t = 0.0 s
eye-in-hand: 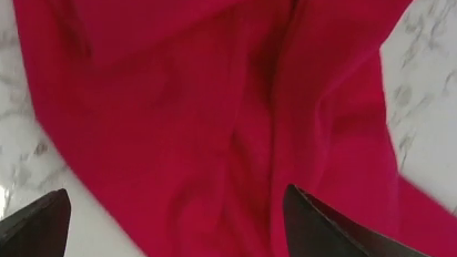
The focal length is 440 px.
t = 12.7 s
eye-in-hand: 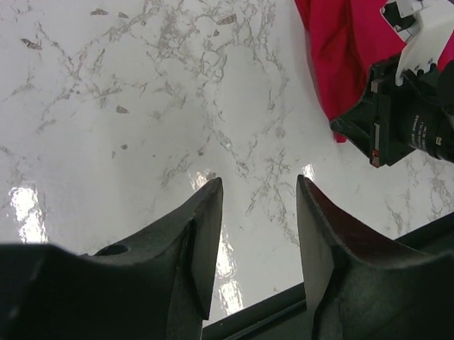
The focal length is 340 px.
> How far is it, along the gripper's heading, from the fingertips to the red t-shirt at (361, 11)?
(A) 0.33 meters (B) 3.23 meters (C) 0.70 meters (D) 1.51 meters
(A)
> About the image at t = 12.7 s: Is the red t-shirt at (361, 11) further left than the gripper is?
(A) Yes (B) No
(B)
